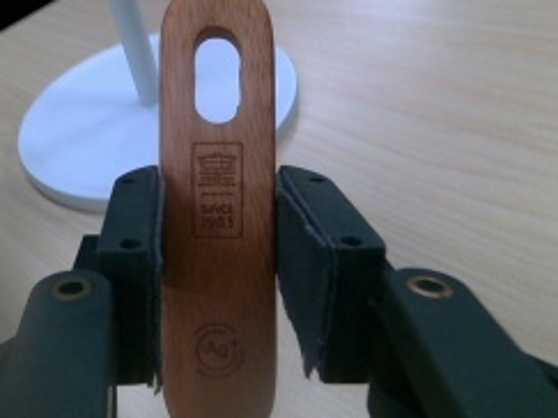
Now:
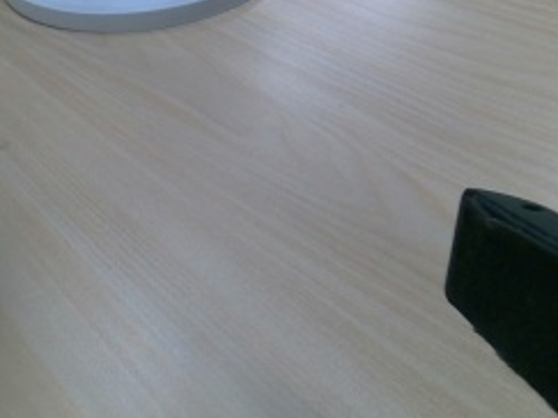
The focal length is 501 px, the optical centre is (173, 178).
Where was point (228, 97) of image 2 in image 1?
hidden
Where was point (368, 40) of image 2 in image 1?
[403, 196]
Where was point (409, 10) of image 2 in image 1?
[440, 149]
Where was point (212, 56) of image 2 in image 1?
hidden
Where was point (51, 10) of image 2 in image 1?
[76, 196]
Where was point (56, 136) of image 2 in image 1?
hidden
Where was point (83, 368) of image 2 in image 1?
out of view
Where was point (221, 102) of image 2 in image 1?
hidden
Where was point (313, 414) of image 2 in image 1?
out of view
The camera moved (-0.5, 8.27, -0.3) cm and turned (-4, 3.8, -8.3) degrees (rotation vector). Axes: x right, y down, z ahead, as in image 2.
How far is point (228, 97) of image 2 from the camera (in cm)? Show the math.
In image 1: hidden, so can't triangulate
Depth by eye ≈ 24.8 cm
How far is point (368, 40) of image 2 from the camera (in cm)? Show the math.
In image 1: (403, 196)
Lens distortion: small
With the camera's turn undone = (403, 196) rotated by (4, -3.8, 8.3) degrees = (361, 191)
Disparity in y = 191 - 40 = 151 px
Pixels from centre = 191 - 178 = 13 px
Depth = (focal length * move down - pixels from centre * move ahead) / disparity = (501 * 8.27 - 13 * (-0.3)) / 151 = (4143.27 - (-3.9)) / 151 = 4147.17 / 151 = 27.5 cm
